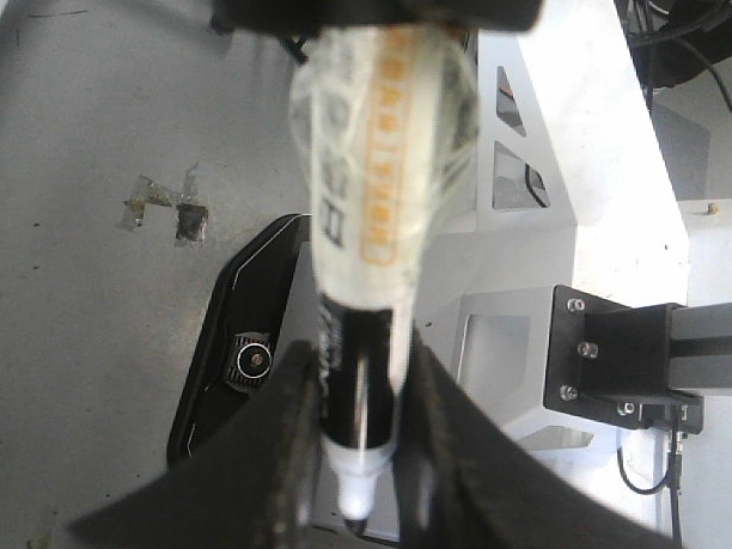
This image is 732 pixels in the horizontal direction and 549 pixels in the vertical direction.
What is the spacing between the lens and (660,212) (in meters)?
0.516

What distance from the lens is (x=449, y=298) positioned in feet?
1.999

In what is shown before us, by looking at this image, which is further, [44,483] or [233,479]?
[44,483]

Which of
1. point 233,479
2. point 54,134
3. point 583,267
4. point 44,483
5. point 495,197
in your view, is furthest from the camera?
point 54,134

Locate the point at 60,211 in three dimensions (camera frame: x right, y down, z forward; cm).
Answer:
(-49.4, -10.3, 94.9)

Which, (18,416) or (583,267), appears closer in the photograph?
(583,267)

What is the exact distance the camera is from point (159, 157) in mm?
1029

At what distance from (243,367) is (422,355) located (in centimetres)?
88.4

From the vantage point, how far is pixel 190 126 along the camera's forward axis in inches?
41.79

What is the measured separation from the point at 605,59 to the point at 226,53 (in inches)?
33.42

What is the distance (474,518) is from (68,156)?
3.466 ft

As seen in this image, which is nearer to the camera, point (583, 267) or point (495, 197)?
point (583, 267)

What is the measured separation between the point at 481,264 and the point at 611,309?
22.9 centimetres

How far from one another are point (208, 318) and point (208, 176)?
26.1 centimetres

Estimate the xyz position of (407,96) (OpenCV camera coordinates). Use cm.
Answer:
(0.5, -2.1, 7.0)

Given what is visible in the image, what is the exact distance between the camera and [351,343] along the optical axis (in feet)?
0.306

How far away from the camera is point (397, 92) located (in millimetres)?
70

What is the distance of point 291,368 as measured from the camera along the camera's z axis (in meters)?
0.104

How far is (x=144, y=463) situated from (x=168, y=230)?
1.245ft

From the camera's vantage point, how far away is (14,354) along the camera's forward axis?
886 millimetres

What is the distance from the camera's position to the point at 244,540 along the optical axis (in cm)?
5.6

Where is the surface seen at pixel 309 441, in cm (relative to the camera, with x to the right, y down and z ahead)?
(-0.9, 2.6, 9.1)

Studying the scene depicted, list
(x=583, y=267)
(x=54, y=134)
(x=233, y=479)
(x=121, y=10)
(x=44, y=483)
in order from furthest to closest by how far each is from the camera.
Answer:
(x=121, y=10)
(x=54, y=134)
(x=44, y=483)
(x=583, y=267)
(x=233, y=479)
